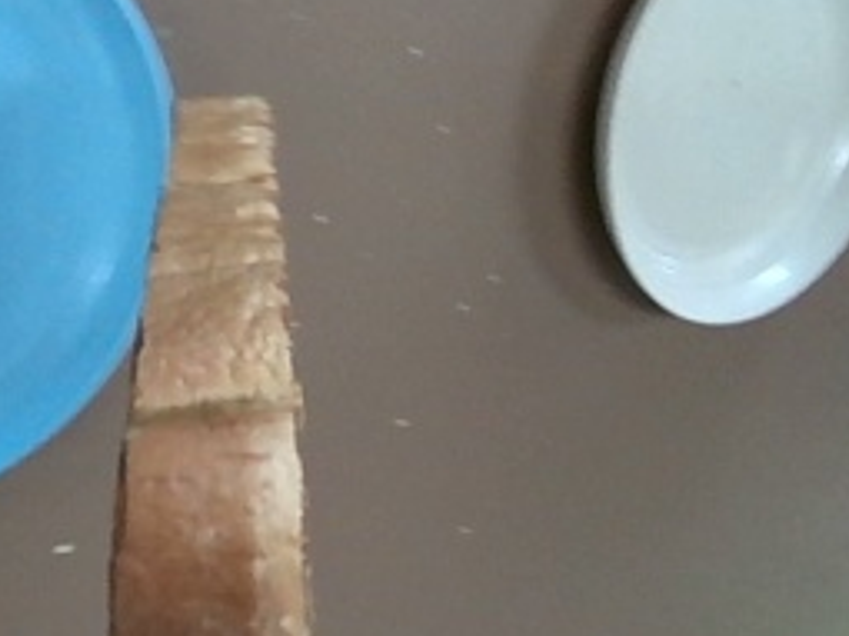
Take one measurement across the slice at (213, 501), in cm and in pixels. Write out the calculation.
Actual size ≈ 1.8 cm
Edge pixels: (114, 501), (304, 501)
Size in pixels = 304 - 114 = 190 px
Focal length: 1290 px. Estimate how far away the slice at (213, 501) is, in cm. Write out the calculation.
Depth = focal length * actual size / size in pixels = 1290 * 1.8 / 190 = 12.2 cm
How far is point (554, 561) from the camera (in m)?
0.61
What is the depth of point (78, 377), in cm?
41.5
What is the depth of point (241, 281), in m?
0.15
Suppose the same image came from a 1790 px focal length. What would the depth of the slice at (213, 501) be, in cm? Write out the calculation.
Depth = focal length * actual size / size in pixels = 1790 * 1.8 / 190 = 17.0 cm
